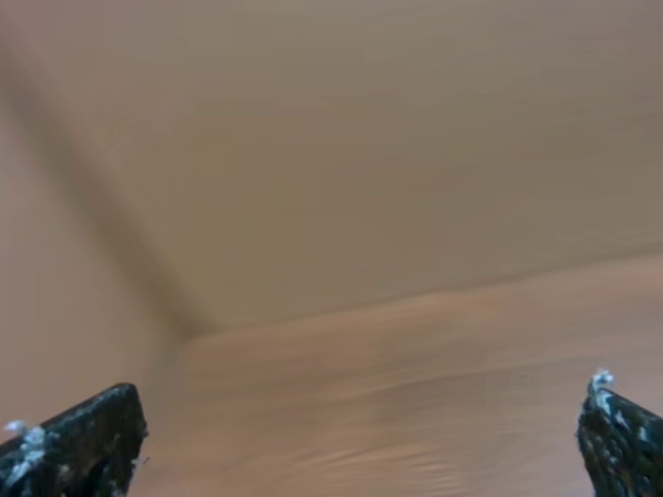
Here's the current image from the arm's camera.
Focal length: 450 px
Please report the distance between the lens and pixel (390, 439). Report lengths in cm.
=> It's roughly 53.6 cm from the lens.
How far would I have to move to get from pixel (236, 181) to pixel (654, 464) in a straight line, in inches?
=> It comes to 24.8 in.
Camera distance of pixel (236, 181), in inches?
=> The depth is 25.7 in.
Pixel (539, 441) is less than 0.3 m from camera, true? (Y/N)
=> N.
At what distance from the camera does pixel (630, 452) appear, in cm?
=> Roughly 7.2 cm.
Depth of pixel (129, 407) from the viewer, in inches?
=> The camera is 3.7 in from pixel (129, 407).
